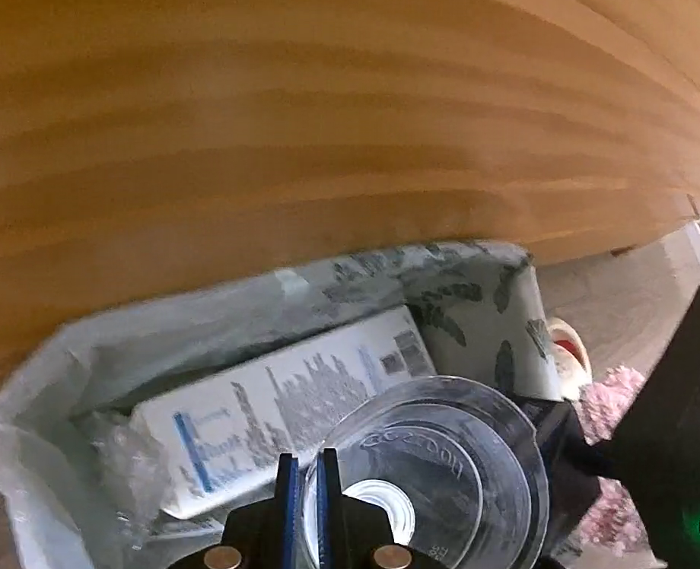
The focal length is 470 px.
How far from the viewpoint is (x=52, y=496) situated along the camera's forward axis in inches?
5.54

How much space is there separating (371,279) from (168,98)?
13.9 centimetres

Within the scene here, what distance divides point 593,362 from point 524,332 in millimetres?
395

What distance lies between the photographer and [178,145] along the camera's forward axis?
0.085 meters

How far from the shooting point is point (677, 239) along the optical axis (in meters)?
0.879

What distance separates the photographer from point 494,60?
9.4 centimetres

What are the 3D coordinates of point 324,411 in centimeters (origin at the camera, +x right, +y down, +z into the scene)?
(-1.4, 7.3, 26.2)

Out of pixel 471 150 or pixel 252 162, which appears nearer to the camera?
pixel 252 162

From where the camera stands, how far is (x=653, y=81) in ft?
0.396

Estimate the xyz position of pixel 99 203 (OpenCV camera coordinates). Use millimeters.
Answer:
(-53, -19, 89)

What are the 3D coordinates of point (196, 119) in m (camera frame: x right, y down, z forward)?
(-0.027, -0.032, 0.080)

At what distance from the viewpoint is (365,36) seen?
0.250 ft

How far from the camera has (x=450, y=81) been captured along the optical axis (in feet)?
0.320

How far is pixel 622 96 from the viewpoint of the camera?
0.128 metres

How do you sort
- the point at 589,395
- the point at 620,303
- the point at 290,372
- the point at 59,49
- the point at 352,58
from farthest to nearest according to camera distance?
the point at 620,303 → the point at 589,395 → the point at 290,372 → the point at 352,58 → the point at 59,49

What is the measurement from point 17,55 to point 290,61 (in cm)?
4.5

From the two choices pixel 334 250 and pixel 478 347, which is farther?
pixel 478 347

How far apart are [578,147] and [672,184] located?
18.9 cm

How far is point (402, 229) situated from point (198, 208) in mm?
91

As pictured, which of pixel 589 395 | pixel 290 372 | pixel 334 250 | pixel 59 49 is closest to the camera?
pixel 59 49

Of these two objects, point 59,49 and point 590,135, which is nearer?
point 59,49

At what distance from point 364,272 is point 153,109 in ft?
0.414

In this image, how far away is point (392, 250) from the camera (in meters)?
0.197
